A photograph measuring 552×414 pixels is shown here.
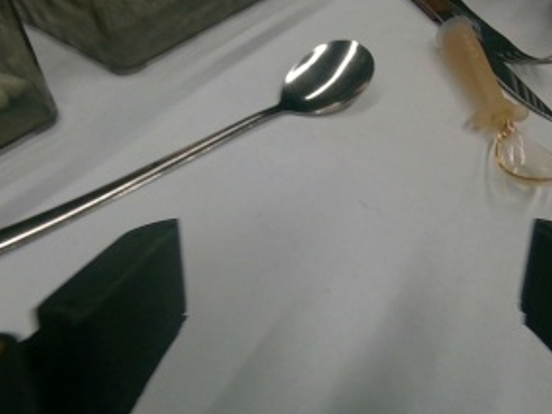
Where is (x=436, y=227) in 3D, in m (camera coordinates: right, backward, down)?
(0.065, -0.164, 0.008)

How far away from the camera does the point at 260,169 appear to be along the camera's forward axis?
7.05 inches

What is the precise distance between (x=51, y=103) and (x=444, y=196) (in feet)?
0.56

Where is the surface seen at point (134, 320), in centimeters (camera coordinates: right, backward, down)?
(-2.5, -7.6, 2.0)

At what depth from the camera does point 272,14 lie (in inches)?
10.24

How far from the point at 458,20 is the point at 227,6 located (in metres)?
0.13

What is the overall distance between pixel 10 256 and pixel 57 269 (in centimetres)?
1.7

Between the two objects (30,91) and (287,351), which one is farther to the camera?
(30,91)

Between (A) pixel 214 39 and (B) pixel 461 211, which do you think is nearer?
(B) pixel 461 211

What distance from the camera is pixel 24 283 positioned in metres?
0.14

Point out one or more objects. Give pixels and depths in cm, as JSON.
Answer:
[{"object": "long metal spoon", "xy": [196, 149], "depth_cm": 18.4}, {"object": "small amber plastic spoon", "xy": [487, 88], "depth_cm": 20.3}]

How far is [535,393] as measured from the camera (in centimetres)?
12.4

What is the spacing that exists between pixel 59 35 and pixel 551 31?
0.993 feet

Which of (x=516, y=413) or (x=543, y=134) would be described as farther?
(x=543, y=134)

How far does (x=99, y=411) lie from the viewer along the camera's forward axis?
2.62 inches

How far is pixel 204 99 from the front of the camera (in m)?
0.21

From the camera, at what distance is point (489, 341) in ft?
0.44

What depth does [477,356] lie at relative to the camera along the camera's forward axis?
0.13 m
